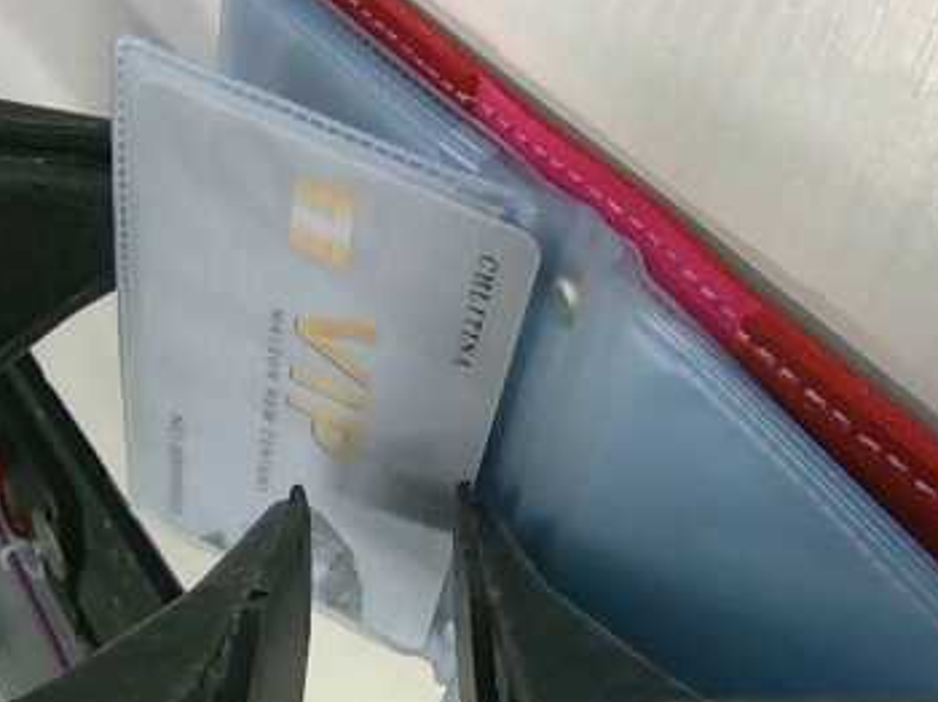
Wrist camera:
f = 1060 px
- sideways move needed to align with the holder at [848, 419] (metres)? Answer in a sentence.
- Seen from the wrist camera, the holder at [848, 419] is offset from the fingertips by 0.043 m to the right.
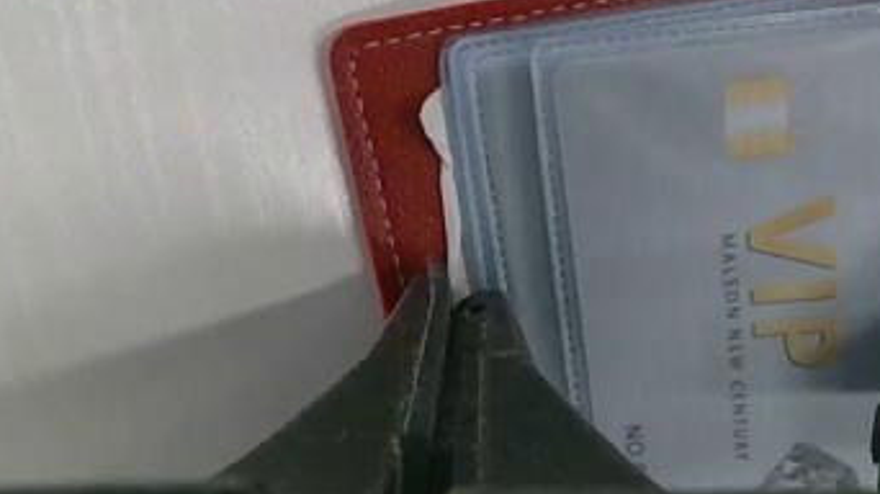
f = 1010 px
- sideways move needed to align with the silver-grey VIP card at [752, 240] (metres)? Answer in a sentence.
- Seen from the wrist camera, the silver-grey VIP card at [752, 240] is offset from the fingertips by 0.040 m to the right.
